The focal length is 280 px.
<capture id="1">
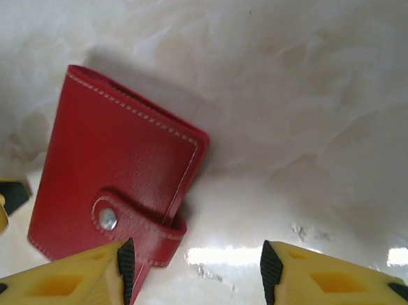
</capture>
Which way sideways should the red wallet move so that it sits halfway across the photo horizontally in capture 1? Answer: Right
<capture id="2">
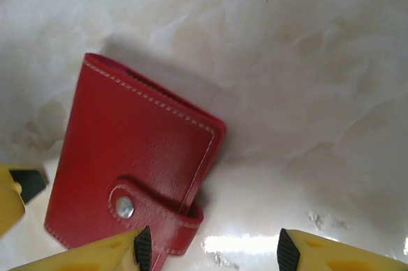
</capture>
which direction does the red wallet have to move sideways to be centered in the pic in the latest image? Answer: Right
